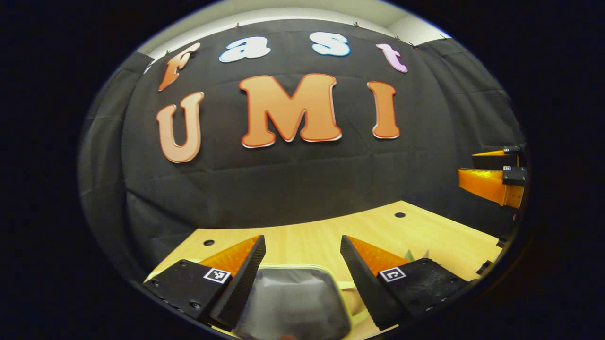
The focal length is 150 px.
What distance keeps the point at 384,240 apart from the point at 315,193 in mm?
354

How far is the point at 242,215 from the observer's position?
615 mm

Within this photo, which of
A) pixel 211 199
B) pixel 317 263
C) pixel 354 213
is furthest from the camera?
pixel 354 213

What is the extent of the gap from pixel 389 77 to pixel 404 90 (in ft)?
0.357

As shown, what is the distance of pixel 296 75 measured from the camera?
0.497 m

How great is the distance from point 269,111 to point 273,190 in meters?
0.354

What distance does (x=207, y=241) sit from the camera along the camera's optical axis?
1.644 ft

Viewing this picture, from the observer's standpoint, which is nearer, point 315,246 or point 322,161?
point 315,246

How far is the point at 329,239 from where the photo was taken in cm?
52.0

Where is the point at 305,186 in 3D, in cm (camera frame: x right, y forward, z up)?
(1.2, 61.4, -6.5)

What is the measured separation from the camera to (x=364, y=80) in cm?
53.4

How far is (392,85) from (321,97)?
1.386 ft

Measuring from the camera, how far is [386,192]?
67.0 cm

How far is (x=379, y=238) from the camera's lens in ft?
1.488

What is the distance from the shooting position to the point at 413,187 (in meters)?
0.666

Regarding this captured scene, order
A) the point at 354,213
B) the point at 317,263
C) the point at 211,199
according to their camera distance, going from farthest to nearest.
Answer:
the point at 354,213 → the point at 211,199 → the point at 317,263

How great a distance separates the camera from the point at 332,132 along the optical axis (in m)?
0.568

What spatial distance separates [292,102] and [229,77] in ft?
1.035

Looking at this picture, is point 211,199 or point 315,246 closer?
point 315,246

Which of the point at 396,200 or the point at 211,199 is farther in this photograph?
the point at 396,200

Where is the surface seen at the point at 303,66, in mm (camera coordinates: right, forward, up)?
(6, 491, 509)

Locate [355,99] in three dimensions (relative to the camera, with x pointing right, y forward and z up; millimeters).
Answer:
(230, 550, 358)

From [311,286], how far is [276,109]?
0.645m
